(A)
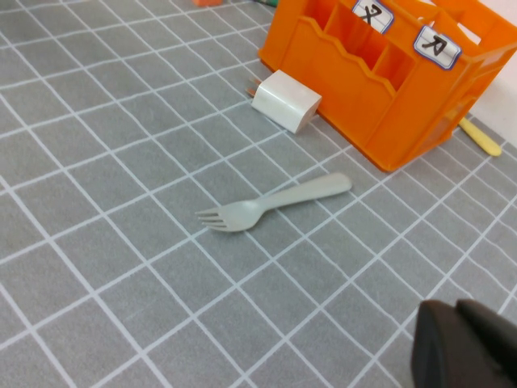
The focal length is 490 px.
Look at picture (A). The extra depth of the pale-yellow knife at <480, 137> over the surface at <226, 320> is 23.5 cm.
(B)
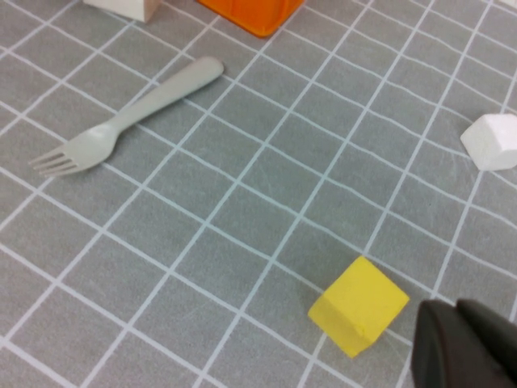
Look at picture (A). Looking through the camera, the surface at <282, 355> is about 29.6 cm away.
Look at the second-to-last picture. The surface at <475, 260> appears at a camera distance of 40.8 cm.
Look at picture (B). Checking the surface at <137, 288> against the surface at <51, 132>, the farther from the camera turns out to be the surface at <51, 132>.
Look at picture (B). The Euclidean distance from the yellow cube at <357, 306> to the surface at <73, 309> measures 14.5 cm.
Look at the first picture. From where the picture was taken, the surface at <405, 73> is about 42.2 cm away.
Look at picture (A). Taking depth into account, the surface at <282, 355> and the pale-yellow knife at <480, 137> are 36.8 cm apart.
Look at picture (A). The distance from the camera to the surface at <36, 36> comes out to 42.1 cm.
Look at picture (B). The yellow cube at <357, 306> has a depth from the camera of 24.6 cm.
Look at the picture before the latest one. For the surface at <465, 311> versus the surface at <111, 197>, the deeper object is the surface at <111, 197>.
